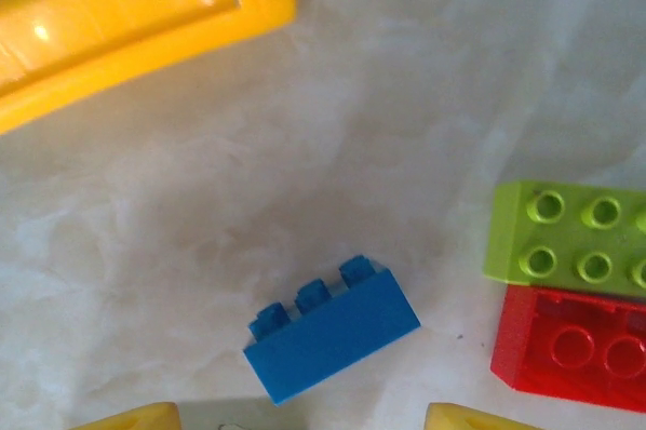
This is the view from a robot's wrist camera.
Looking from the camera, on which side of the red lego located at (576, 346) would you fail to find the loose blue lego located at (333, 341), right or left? right
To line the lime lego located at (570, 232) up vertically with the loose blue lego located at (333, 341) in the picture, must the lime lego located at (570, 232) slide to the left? yes
